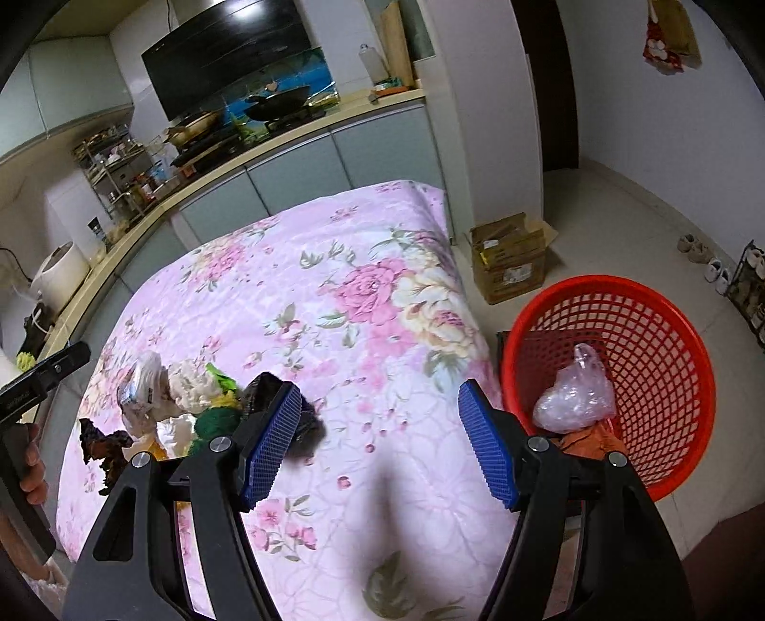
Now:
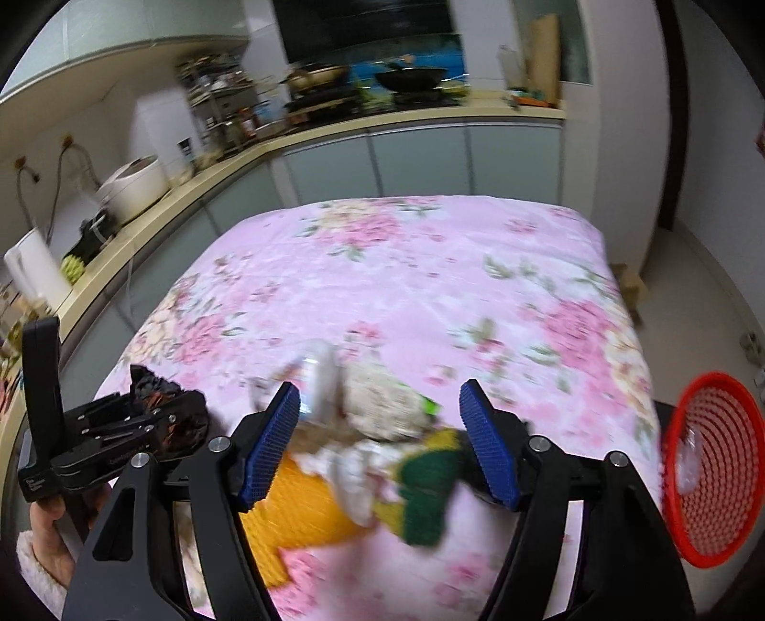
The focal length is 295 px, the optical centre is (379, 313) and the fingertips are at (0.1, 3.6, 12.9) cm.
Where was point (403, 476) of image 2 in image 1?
[197, 432]
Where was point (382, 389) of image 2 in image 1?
[188, 375]
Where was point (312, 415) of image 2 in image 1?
[138, 399]
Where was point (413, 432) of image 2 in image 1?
[209, 401]
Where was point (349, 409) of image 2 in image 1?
[173, 395]
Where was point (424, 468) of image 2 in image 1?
[205, 422]
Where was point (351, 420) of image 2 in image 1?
[177, 402]
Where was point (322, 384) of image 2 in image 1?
[144, 378]
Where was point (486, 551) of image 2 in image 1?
[282, 496]
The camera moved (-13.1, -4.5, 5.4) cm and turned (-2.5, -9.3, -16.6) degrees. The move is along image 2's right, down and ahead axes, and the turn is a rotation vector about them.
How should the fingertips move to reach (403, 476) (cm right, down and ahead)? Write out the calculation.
Match in image 1: (197, 432)
Lens distortion: too large to triangulate
Depth by eye ≈ 13.9 cm
Right of the camera ≈ 1.3 cm
Down from the camera ≈ 8.7 cm
From the fingertips = (right, down, depth) − fingertips = (1.3, 8.7, 13.9) − (0.1, 3.6, 12.9) = (1.2, 5.1, 1.0) cm
Would the fingertips close on that exact spot? no
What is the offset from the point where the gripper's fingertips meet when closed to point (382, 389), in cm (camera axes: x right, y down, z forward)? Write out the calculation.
Match in image 1: (188, 375)
Lens distortion: too large to triangulate
Depth by eye ≈ 17.3 cm
Right of the camera = (x − centre x) × depth / focal length = (382 − 379) × 17.3 / 295 = 0.2 cm
Down from the camera = (y − centre y) × depth / focal length = (389 − 313) × 17.3 / 295 = 4.5 cm
From the fingertips = (right, down, depth) − fingertips = (0.2, 4.5, 17.3) − (0.1, 3.6, 12.9) = (0.1, 0.9, 4.4) cm
Would the fingertips close on that exact spot? no
